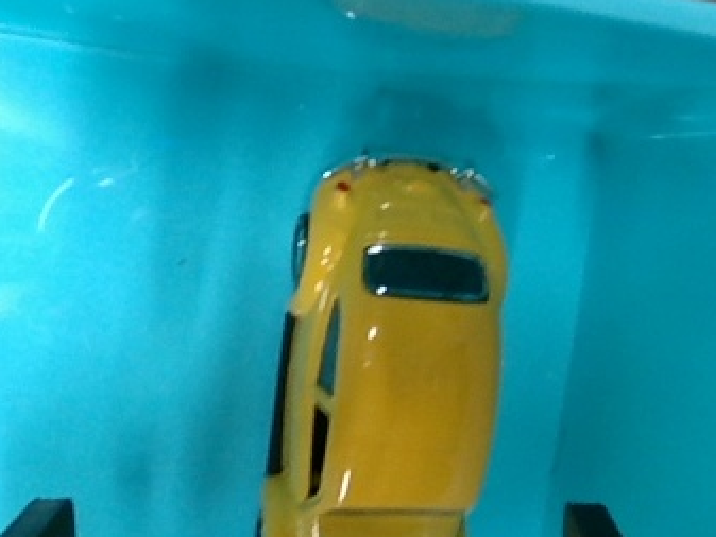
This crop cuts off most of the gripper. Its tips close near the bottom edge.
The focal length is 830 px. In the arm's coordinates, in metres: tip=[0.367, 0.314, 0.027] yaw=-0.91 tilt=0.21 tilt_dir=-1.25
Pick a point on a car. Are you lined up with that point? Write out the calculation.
Car: pixel (383, 425)
Spot straight below the gripper: (322, 519)
Error right in the image ≈ 0.010 m
Error up in the image ≈ 0.024 m
Image right, in the arm's axes = (cos(yaw), sin(yaw)) = (cos(-0.91), sin(-0.91)) = (0.614, -0.790)
Image up, in the arm's axes = (-sin(yaw), cos(yaw)) = (0.790, 0.614)
Move = error right · image right + error up · image up = 0.010 · (0.614, -0.790) + 0.024 · (0.790, 0.614) = (0.025, 0.007) m
New position = tip + move = (0.367, 0.314) + (0.025, 0.007) = (0.392, 0.321) m
Distance to move = √(0.025² + 0.007²) = 0.026 m
Lined up (within 0.02 m)? 0.026 ≥ 0.02, so no
